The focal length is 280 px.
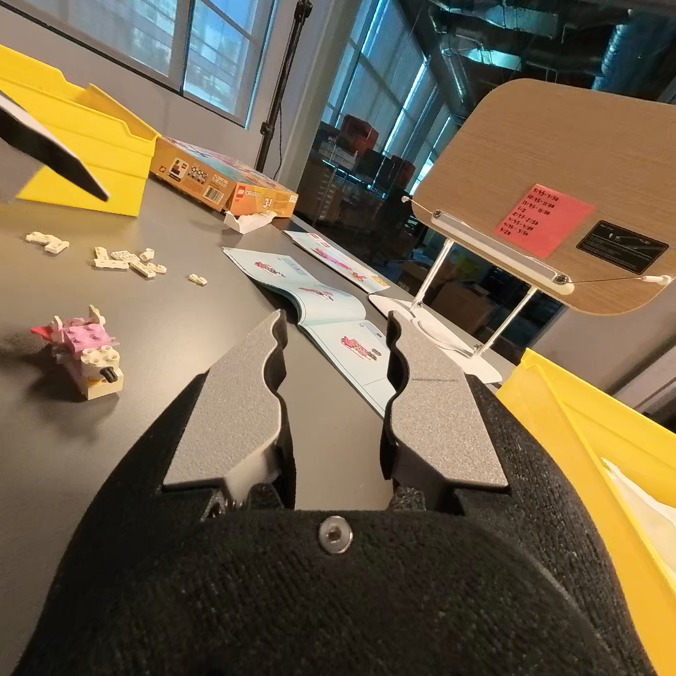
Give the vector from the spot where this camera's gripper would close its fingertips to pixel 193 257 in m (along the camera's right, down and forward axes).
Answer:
(-0.174, -0.084, 0.190)

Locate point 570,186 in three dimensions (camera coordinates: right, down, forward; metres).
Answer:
(0.299, -0.194, 0.364)

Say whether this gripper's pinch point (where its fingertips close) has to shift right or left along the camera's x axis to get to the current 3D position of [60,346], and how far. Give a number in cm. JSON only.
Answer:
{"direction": "left", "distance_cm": 15.1}

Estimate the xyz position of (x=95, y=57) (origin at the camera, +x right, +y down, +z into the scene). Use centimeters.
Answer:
(-175.6, -203.4, 205.7)

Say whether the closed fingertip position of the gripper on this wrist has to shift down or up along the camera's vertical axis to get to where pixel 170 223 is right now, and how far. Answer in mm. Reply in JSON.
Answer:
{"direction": "up", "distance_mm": 145}

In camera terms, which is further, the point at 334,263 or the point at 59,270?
the point at 334,263

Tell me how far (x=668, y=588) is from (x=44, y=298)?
345 mm

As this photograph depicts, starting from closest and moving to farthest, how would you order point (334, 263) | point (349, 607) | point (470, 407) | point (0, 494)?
point (349, 607) → point (470, 407) → point (0, 494) → point (334, 263)

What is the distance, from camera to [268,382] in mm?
93

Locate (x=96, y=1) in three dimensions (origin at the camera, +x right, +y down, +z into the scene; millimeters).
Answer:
(-1665, -2322, 1960)

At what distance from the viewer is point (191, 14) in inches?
92.20

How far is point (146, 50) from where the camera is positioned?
89.35 inches

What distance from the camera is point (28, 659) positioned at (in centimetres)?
4.1

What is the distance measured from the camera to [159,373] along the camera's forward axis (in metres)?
0.192

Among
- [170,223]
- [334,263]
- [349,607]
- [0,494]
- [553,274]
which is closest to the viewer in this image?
[349,607]

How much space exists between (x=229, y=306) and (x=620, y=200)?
0.467m

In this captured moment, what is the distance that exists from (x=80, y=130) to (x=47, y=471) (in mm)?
321

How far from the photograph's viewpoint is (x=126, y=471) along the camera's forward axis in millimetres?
65

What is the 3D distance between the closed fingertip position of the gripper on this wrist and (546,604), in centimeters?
12.7

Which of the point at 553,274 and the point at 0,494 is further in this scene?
the point at 553,274

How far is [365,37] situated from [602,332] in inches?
180.48

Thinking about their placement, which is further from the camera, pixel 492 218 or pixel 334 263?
pixel 334 263

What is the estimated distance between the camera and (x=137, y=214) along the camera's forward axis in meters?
0.361

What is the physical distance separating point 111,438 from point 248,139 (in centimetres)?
395.2

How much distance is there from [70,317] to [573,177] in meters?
0.550

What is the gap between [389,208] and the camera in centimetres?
393.9

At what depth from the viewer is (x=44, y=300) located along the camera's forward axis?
0.199m
